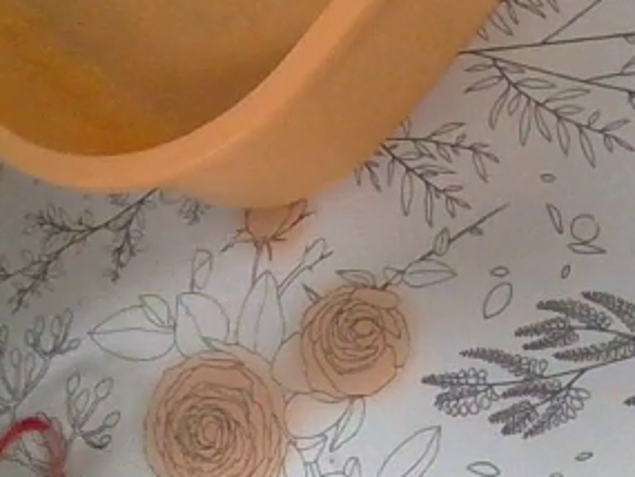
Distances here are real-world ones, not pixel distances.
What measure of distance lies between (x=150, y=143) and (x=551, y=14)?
100 mm

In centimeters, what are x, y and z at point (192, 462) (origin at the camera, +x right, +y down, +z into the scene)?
(-3.0, 5.4, 20.7)

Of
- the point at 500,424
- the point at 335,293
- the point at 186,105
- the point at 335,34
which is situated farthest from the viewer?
the point at 186,105

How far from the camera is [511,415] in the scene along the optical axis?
18.0 cm

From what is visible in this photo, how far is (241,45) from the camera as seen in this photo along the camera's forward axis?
22.2cm

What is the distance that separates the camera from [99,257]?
0.754 ft

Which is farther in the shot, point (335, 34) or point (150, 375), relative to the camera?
point (150, 375)

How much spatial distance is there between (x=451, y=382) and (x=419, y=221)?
0.037 m

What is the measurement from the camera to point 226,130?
14.4 cm

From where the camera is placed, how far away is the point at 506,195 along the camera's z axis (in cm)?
19.1

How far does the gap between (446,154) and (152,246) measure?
7.9 cm

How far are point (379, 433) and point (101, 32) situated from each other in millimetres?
131

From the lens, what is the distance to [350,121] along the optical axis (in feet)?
0.562

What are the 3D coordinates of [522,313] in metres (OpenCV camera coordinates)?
(0.044, 0.016, 0.184)

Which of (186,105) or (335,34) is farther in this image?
(186,105)

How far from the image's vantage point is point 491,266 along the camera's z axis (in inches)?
7.44

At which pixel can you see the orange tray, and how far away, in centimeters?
[290,92], 14.1 centimeters

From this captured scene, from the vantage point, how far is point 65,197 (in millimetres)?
238
